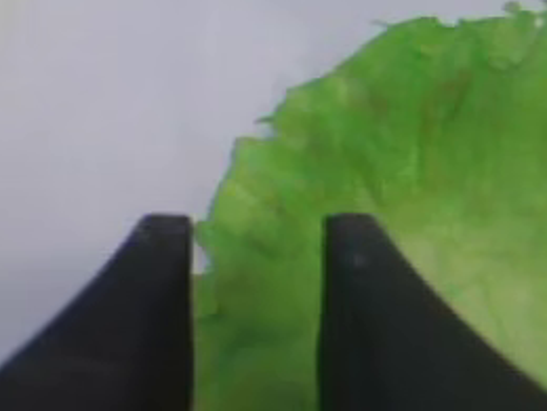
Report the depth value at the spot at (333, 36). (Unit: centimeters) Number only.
21.4
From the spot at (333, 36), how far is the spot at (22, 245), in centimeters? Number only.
9.0
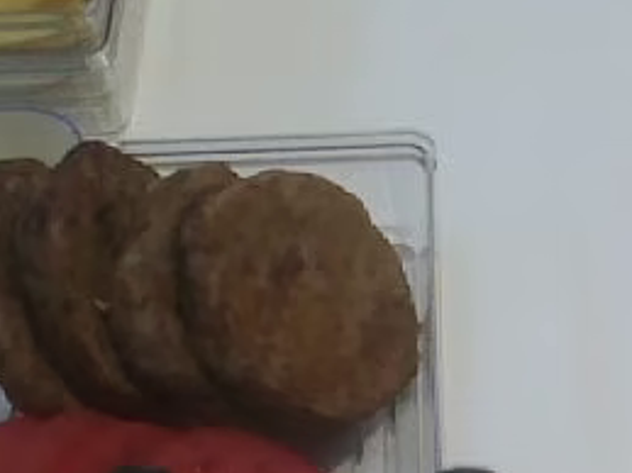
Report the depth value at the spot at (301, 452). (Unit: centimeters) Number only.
38.8
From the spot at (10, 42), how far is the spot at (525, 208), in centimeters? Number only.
20.5
